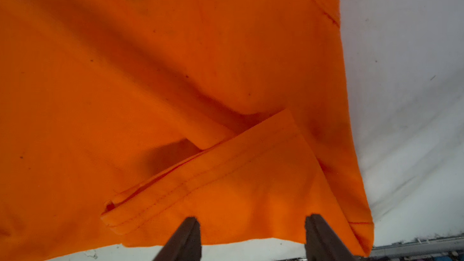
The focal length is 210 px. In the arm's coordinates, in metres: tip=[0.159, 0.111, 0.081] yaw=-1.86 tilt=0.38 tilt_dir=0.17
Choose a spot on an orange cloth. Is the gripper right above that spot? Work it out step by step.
Orange cloth: pixel (147, 80)
Where the gripper would land: (265, 175)
Error right in the picture: about -0.086 m
Error up in the picture: about 0.059 m
Picture right, in the arm's axes = (cos(yaw), sin(yaw)) = (cos(-1.86), sin(-1.86)) = (-0.285, -0.958)
Picture up, in the arm's axes = (-sin(yaw), cos(yaw)) = (0.958, -0.285)
Move = error right * picture right + error up * picture up = -0.086 * (-0.285, -0.958) + 0.059 * (0.958, -0.285) = (0.081, 0.066) m
Target = tip + move = (0.159, 0.111) + (0.081, 0.066) = (0.240, 0.177) m
Distance to move = sqrt(0.081^2 + 0.066^2) = 0.104 m
Lined up (within 0.02 m)? 0.104 >= 0.02, so no
